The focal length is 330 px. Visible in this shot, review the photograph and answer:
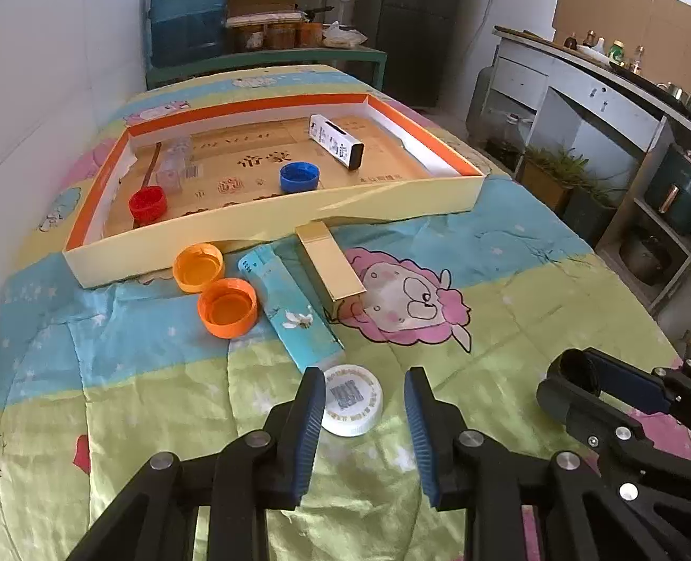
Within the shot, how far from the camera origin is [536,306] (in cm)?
18.3

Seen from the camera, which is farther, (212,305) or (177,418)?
(212,305)

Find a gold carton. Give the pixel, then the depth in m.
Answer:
(329, 267), 0.168 m

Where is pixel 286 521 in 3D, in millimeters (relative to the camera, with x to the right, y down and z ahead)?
(-24, 91, 97)

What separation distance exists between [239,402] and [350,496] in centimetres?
6.2

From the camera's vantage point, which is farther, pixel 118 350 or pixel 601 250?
pixel 601 250

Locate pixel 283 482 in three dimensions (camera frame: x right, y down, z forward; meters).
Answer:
(-0.016, 0.048, 0.066)

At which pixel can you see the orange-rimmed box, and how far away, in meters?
(286, 228), 0.195 meters

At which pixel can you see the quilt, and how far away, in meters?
(503,251), 0.218 meters

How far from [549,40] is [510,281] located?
135.9 centimetres

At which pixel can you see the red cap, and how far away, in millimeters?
(148, 204), 213 millimeters

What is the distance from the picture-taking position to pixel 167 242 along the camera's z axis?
6.58 inches

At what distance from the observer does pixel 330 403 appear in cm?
12.2

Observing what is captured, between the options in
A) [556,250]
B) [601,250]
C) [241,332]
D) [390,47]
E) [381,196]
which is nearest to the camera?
[241,332]

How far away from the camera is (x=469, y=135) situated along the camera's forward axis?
179.2 centimetres

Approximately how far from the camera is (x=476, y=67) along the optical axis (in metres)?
1.768

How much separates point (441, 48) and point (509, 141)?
1021 millimetres

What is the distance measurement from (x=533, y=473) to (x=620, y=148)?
1571 mm

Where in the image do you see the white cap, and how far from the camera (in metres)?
(352, 400), 0.124 metres

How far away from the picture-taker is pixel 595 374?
0.121 metres

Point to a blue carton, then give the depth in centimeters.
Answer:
(291, 310), 15.5 centimeters

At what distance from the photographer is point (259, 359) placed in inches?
5.74

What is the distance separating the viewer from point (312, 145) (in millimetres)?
297
